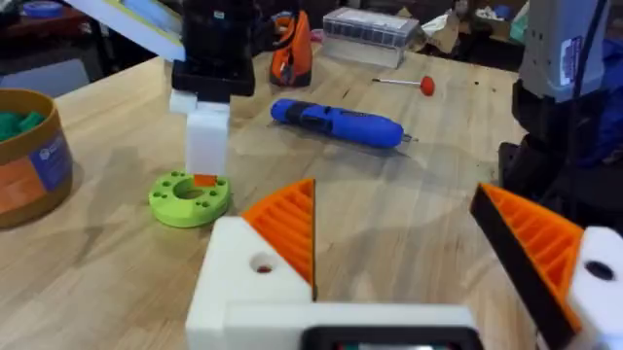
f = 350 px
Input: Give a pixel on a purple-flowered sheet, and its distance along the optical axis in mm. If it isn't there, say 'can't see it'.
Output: can't see it
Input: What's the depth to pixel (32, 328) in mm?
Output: Its depth is about 283 millimeters.
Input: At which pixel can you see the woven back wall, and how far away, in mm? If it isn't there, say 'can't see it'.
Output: can't see it
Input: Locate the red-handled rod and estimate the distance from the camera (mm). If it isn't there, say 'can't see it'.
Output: (427, 86), 703 millimeters
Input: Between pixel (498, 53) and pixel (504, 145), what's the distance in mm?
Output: Roughly 902 millimeters.
